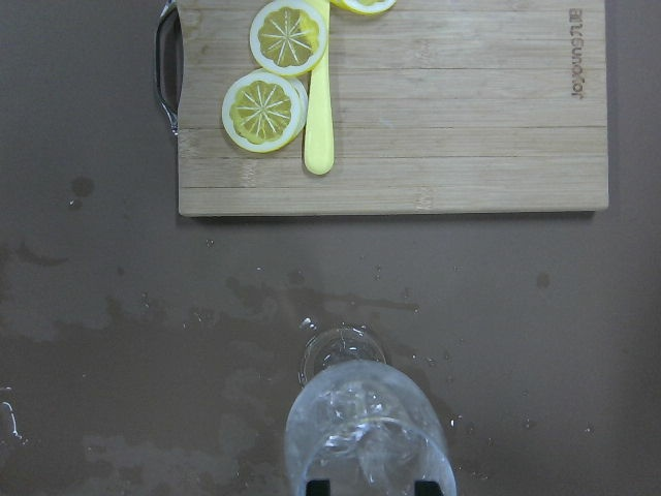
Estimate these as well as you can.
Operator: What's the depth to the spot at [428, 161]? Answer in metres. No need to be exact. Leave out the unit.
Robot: 0.36
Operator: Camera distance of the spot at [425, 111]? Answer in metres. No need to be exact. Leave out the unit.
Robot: 0.36
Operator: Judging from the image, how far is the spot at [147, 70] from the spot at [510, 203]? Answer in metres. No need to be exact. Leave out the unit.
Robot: 0.30
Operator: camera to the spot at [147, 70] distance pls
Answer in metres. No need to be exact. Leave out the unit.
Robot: 0.37
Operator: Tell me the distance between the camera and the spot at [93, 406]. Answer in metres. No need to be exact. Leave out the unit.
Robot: 0.37
